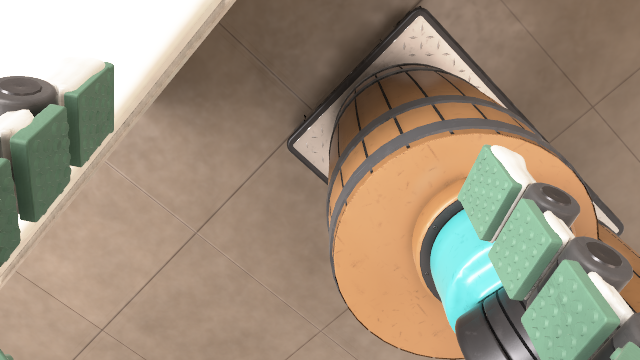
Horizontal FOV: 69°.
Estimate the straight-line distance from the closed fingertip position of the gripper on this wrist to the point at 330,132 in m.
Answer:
1.033

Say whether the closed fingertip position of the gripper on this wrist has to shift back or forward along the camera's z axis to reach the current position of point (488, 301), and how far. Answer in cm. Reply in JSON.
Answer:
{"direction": "forward", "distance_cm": 30.1}

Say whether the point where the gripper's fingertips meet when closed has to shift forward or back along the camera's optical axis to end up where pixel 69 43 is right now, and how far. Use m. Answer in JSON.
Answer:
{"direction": "forward", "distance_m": 0.288}

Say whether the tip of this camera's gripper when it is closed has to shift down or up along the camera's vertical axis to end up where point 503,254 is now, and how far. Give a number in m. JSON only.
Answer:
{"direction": "down", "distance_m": 0.035}

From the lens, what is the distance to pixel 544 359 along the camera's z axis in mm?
108

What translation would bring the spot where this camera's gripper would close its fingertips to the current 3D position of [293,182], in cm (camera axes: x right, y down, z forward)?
(-7.5, 2.2, 125.6)

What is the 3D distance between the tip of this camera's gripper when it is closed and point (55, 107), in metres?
0.070

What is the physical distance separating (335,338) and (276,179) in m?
0.627

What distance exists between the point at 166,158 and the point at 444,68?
83.4 centimetres

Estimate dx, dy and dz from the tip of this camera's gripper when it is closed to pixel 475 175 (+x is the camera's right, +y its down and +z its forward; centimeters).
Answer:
(5.7, 1.3, 0.4)

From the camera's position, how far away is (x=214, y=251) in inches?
59.31

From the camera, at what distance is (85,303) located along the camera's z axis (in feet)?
5.262

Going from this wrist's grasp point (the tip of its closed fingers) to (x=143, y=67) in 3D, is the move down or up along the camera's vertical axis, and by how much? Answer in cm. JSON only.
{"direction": "up", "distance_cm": 9.4}

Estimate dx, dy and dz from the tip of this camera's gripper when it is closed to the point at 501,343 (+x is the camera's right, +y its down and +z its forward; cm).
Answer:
(16.5, 15.8, 25.9)

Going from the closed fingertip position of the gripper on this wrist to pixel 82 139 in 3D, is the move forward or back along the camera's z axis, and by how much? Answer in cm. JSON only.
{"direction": "back", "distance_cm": 2.7}

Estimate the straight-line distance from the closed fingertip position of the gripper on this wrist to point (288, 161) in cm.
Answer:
123.5

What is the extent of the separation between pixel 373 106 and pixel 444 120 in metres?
0.216

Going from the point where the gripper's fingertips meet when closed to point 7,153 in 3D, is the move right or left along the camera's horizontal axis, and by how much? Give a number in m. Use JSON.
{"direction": "left", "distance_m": 0.060}

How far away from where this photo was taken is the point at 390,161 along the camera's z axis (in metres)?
0.587

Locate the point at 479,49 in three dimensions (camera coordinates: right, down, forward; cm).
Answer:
(42.7, -34.9, 124.0)
